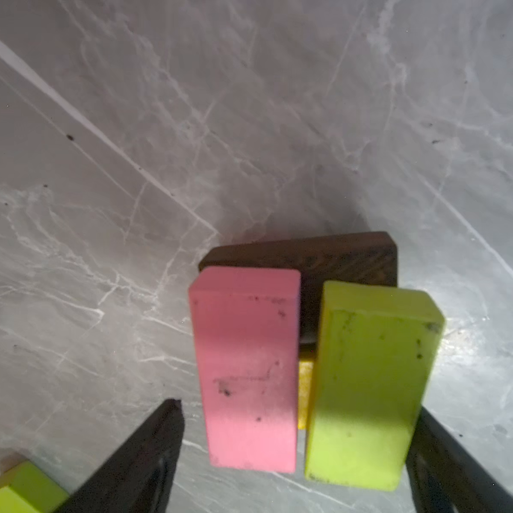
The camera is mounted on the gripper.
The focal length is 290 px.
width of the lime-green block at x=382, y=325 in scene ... 2.9 centimetres
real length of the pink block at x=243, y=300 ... 6.2 centimetres
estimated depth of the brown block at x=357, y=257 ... 8.3 centimetres
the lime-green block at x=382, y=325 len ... 5.9 centimetres
